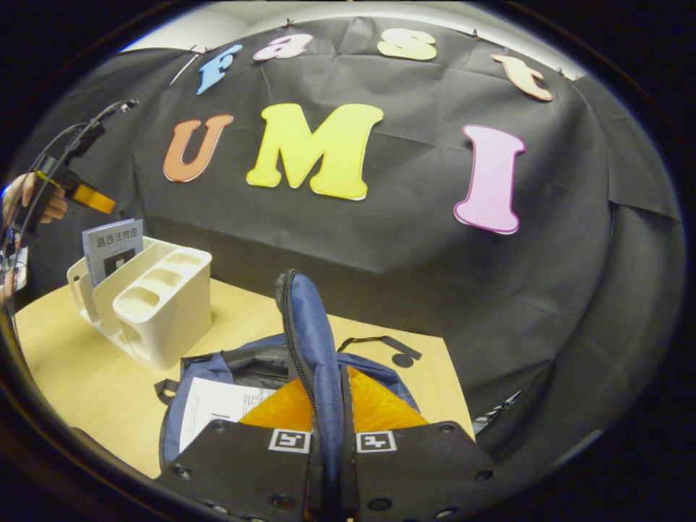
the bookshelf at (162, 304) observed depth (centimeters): 28.2
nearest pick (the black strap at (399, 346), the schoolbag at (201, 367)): schoolbag
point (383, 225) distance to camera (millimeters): 560
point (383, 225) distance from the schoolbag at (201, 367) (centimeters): 51.1
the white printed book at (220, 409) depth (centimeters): 23.0
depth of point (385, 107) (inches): 19.7
